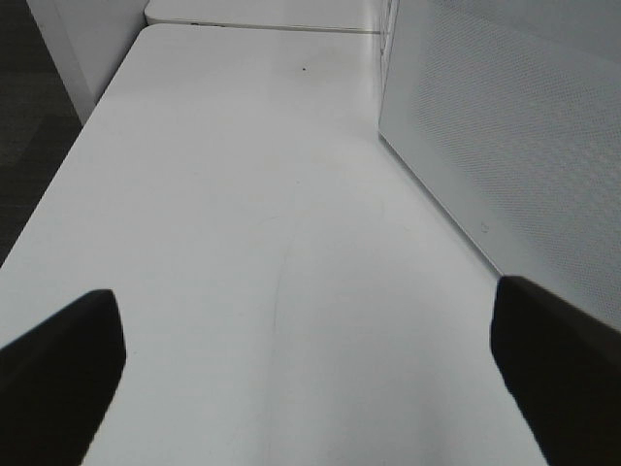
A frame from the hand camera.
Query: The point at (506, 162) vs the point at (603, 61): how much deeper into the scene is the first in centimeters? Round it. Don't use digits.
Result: Ten centimetres.
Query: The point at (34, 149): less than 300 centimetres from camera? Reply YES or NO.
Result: YES.
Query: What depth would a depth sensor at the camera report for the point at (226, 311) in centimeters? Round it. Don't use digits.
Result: Forty centimetres.
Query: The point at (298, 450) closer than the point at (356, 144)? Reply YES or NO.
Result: YES.
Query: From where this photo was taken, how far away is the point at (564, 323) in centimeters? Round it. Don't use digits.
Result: Nine centimetres.
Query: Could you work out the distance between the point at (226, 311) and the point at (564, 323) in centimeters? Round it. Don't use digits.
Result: Thirty-four centimetres.
